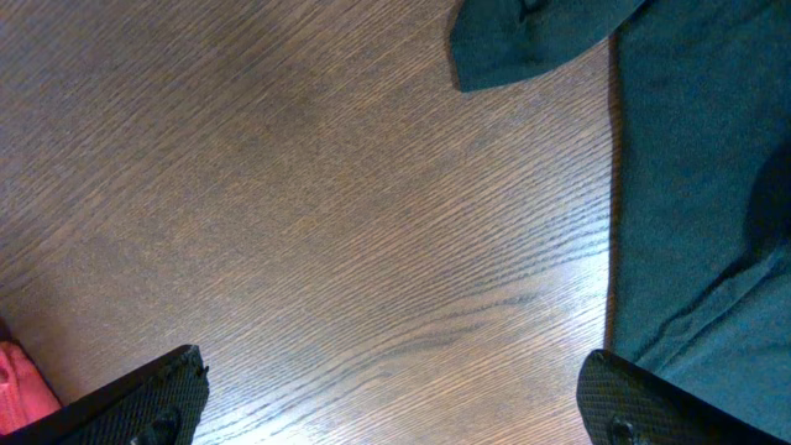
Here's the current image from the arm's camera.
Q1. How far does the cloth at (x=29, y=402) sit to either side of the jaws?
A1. Left 24 centimetres

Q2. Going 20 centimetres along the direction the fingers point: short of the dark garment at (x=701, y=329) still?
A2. Nope

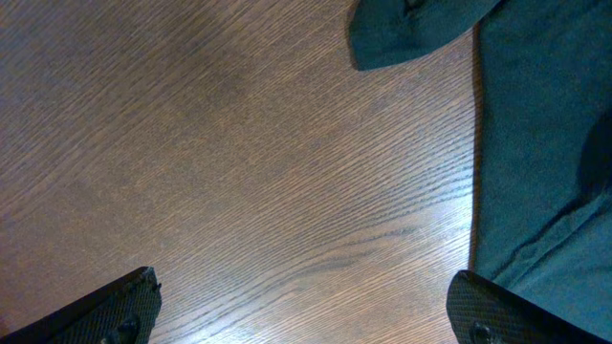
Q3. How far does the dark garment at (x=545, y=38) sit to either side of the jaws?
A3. Right 14 centimetres

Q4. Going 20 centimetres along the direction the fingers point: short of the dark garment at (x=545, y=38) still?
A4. Nope

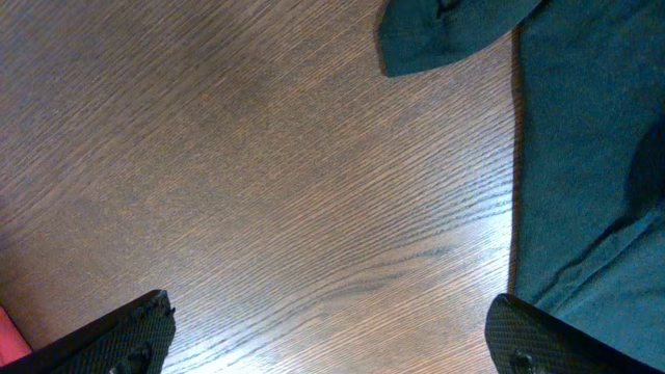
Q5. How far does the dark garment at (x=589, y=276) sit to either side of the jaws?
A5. Right 17 centimetres

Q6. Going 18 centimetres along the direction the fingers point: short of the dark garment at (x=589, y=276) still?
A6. Nope

